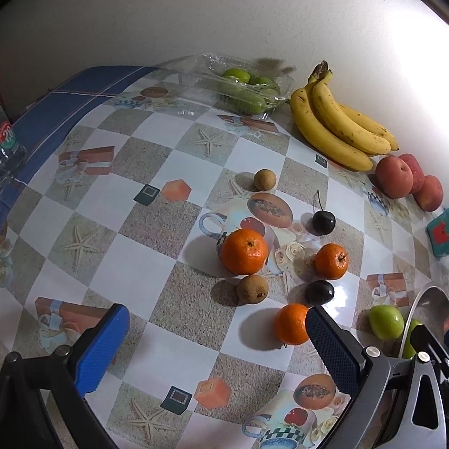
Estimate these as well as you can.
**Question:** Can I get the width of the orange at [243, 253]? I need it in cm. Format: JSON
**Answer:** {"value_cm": 3.9}

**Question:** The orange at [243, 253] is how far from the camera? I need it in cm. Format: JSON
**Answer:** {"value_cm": 16.9}

